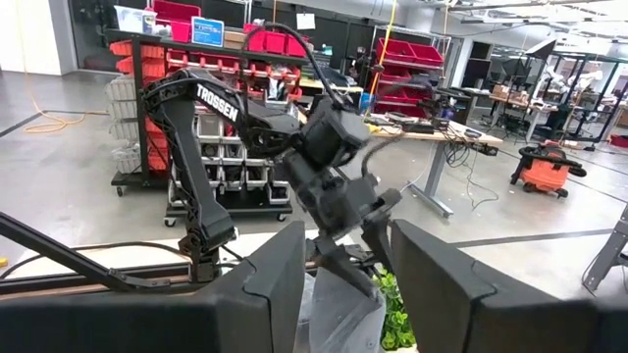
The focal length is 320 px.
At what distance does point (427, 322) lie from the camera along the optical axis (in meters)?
0.078

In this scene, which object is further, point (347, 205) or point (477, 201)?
point (477, 201)

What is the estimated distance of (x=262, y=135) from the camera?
43.5 centimetres

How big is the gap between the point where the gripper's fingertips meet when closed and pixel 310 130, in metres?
0.317

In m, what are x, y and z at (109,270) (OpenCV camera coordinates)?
(-0.377, 0.166, 0.573)

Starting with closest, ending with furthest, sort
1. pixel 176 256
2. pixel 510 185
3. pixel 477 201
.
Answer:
pixel 176 256 → pixel 477 201 → pixel 510 185

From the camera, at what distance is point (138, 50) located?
7.356 feet

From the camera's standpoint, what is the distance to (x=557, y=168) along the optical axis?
12.182 ft

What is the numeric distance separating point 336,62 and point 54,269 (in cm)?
510.1

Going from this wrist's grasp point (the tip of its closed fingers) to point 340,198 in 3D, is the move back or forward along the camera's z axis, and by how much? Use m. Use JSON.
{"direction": "forward", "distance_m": 0.283}

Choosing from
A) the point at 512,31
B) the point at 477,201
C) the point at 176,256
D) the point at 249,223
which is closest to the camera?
the point at 176,256

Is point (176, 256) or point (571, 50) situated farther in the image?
point (571, 50)

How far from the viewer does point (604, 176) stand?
15.830ft

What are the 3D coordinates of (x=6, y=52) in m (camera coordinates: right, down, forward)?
(-4.468, -1.838, 4.541)

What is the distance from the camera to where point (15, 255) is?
5.782 ft

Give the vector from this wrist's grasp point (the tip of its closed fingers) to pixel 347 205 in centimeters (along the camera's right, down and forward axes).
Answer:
(3.0, 1.4, 28.2)

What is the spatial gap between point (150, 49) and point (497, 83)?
5805mm

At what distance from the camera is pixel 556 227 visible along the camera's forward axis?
120.81 inches

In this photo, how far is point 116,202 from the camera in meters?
2.402

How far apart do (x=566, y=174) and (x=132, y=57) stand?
180.43 inches

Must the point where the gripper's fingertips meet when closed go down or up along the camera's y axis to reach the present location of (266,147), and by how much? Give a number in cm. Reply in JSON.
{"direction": "up", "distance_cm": 6.3}

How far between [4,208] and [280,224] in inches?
74.56

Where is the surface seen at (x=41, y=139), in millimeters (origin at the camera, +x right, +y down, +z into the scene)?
(-2882, -419, 3293)

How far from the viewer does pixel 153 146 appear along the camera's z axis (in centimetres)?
248.5

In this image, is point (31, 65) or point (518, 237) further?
point (31, 65)

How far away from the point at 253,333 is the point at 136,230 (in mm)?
2406

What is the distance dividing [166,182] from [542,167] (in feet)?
13.591
